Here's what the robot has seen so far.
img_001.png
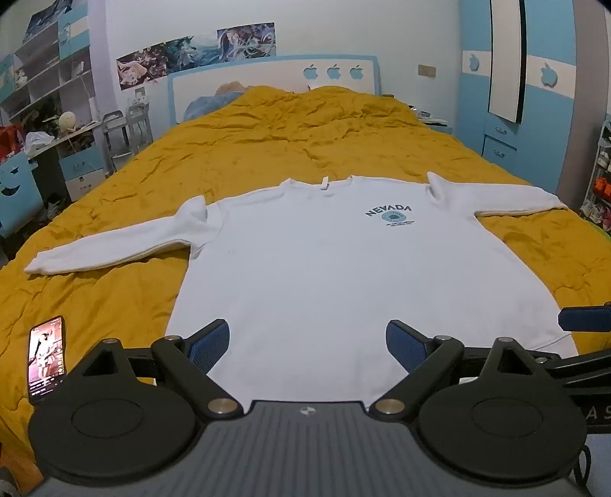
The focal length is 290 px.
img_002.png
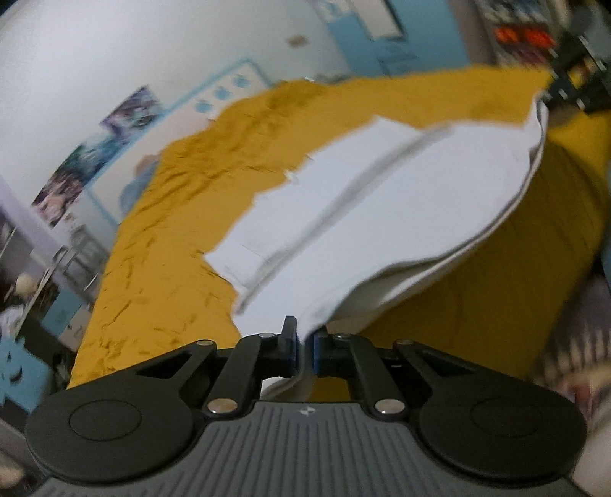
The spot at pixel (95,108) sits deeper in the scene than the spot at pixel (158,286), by 0.8 m.
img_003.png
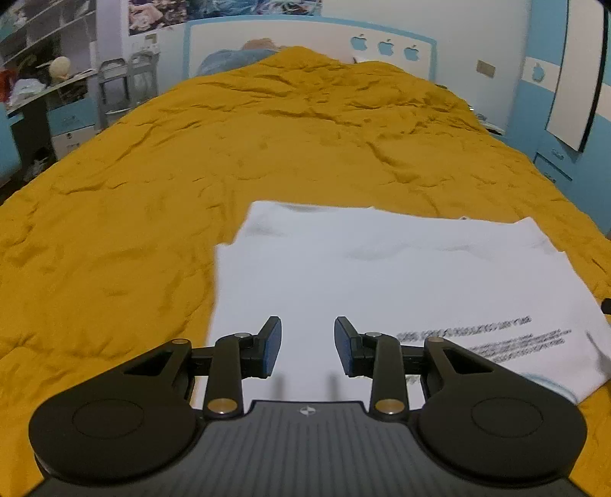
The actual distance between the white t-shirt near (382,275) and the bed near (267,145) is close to 0.4 m.
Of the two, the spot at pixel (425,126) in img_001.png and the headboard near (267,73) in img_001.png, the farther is the headboard near (267,73) in img_001.png.
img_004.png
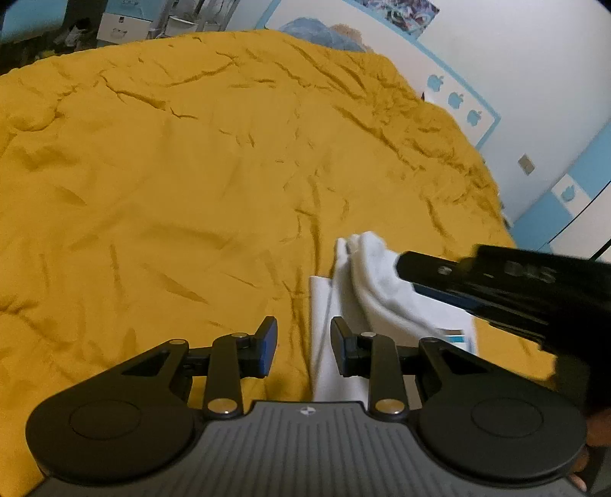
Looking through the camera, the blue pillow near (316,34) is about 1.0 m away.
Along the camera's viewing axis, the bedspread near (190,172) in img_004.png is 0.3 m out.
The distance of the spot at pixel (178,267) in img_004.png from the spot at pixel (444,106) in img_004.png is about 1.8 m.
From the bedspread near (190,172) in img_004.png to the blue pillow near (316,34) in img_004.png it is 1.1 m.
